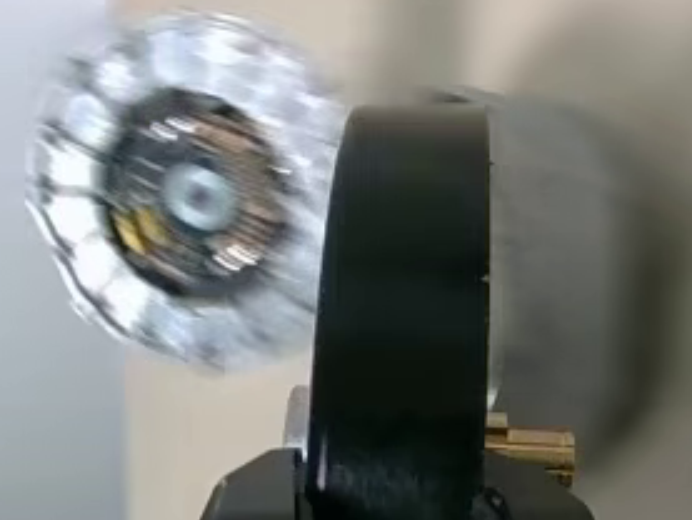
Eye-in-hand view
1. What's the distance from my viewpoint to pixel (388, 53)?
32.0 centimeters
2. In this image, which is closer: pixel (428, 221) or pixel (168, 181)?
pixel (428, 221)
3. Please report the distance between the lens and pixel (468, 366).
8.5 centimeters
4. What's the depth to pixel (61, 211)?
23.5 centimeters
5. depth of pixel (253, 516)
7.5 centimeters
6. Estimate depth: pixel (495, 466).
8.7 centimeters
